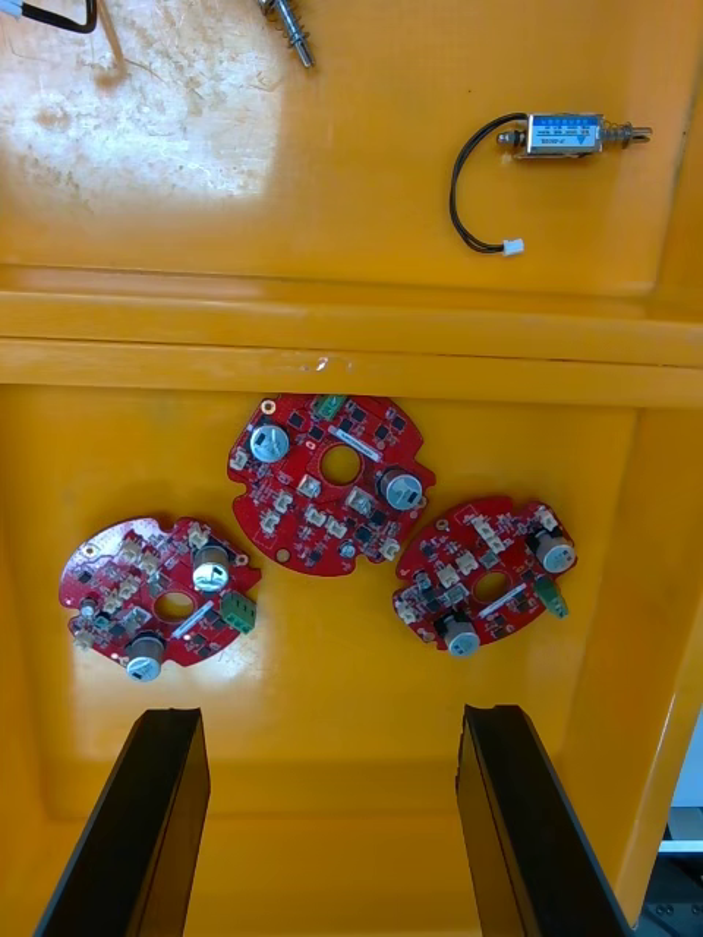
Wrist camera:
Sorting detections by x ascending, would the yellow bin at (169,223) come before or after an object sitting exactly at the image centre? -> Before.
Which direction, right or left, would a camera pan that heads away from the yellow bin at (169,223)? -> Right.
